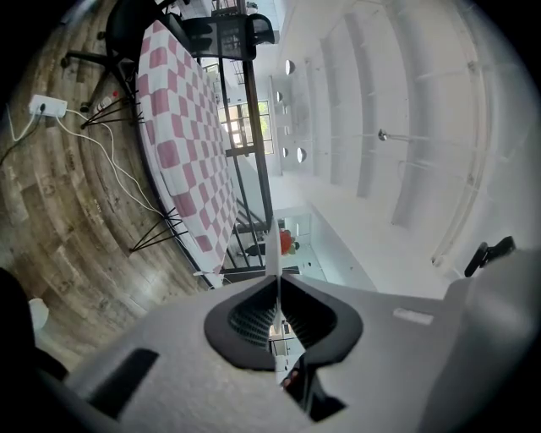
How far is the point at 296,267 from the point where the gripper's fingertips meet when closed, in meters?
2.11

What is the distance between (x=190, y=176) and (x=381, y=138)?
2.75 meters

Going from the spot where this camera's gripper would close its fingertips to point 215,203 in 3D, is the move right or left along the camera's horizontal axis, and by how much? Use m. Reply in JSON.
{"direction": "left", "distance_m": 0.321}

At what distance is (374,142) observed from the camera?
8.594ft

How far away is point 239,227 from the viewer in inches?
126.39

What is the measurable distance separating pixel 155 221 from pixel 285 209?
3.73 metres

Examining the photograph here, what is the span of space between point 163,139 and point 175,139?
0.04 m

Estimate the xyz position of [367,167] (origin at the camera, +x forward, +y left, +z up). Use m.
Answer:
(3.129, -2.780, 1.394)

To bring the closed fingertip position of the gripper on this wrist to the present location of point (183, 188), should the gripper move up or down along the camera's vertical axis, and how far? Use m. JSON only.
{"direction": "up", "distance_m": 0.152}

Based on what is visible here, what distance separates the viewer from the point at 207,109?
59.5 centimetres

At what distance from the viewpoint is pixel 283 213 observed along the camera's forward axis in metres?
4.38

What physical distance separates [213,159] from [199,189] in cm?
29.4

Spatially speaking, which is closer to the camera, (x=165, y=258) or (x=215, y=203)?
(x=215, y=203)

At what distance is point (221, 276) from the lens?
73.86 inches

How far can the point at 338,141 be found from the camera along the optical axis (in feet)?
13.02

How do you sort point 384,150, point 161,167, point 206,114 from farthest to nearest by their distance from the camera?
point 384,150 → point 206,114 → point 161,167

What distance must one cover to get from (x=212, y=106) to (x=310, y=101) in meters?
5.89

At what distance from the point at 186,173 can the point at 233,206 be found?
60.8 centimetres

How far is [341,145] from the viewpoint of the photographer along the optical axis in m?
3.90

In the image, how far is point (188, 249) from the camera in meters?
1.34

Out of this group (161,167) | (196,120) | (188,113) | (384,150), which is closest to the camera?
(161,167)

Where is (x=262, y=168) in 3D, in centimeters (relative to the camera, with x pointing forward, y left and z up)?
(109.0, 9.0, 41.2)

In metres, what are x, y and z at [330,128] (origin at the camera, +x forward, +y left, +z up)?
(4.113, -2.200, 3.312)

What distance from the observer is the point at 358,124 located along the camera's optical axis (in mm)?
2892

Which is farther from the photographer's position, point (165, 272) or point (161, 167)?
point (165, 272)

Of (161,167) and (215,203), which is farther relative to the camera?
(215,203)

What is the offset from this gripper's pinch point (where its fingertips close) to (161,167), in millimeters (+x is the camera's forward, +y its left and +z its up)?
(239, 399, 223)
